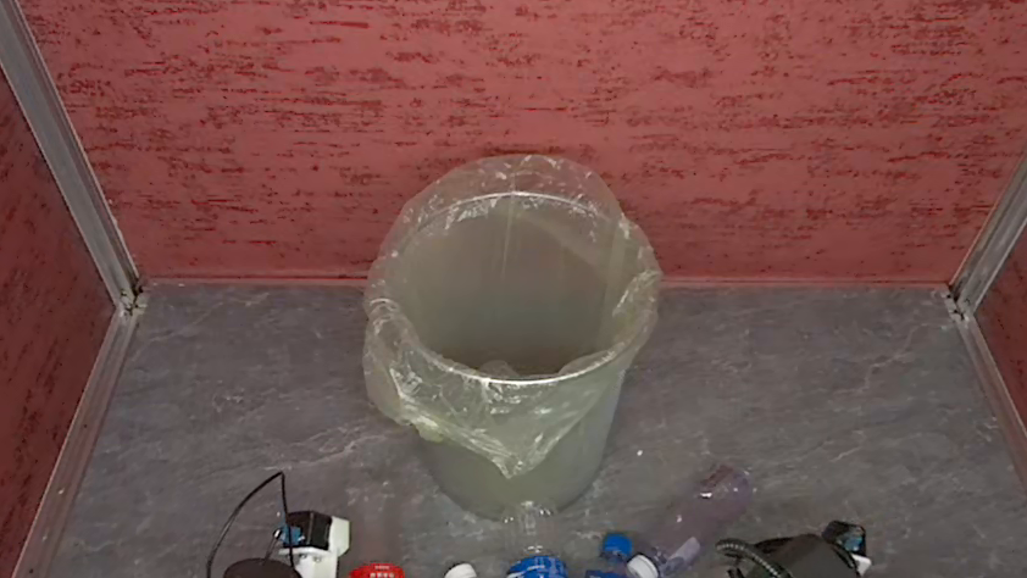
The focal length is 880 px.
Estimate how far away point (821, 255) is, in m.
1.230
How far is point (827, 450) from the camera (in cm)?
107.4
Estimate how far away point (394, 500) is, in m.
1.011
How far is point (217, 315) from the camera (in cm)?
121.1
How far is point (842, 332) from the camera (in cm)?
119.7
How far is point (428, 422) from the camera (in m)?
0.814
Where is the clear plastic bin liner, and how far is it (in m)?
(504, 289), 1.006 m
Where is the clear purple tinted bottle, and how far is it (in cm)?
(721, 500), 100.7 cm
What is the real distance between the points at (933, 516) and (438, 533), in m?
0.567
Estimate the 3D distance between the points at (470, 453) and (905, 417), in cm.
60.5
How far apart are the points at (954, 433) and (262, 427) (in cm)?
85.6
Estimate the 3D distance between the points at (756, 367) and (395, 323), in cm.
54.5
